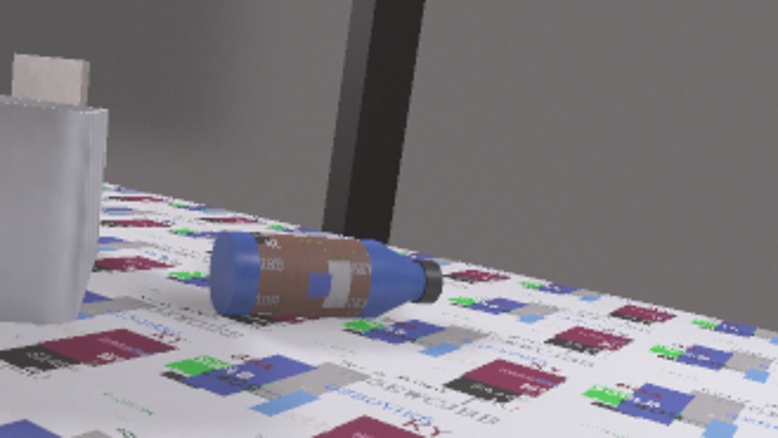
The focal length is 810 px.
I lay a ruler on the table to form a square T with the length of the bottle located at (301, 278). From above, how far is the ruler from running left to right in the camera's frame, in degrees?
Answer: about 60 deg
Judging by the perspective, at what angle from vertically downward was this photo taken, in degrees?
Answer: about 84 deg
